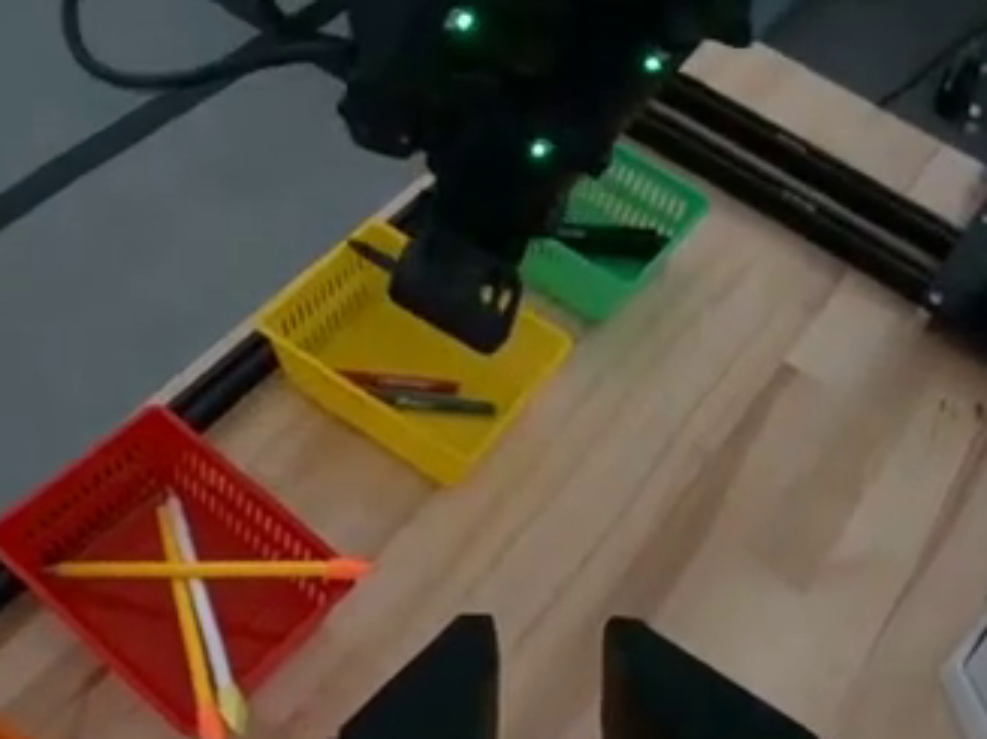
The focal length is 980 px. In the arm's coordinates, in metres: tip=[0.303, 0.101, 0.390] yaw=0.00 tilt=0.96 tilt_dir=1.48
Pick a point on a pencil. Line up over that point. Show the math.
Pencil: pixel (209, 725)
Spot straight below the gripper: below the image
Offset right in the image ≈ -0.085 m
Offset up in the image ≈ 0.114 m
Image right, in the arm's axes = (cos(yaw), sin(yaw)) = (cos(0.00), sin(0.00)) = (1.000, 0.000)
Image up, in the arm's axes = (-sin(yaw), cos(yaw)) = (0.000, 1.000)
Move = offset right · image right + offset up · image up = -0.085 · (1.000, 0.000) + 0.114 · (0.000, 1.000) = (-0.085, 0.114) m
Goal = tip + move = (0.303, 0.101) + (-0.085, 0.114) = (0.218, 0.215) m
Distance to move = √((-0.085)² + 0.114²) = 0.142 m
Lined up already (within 0.02 m)? 0.142 ≥ 0.02, so no
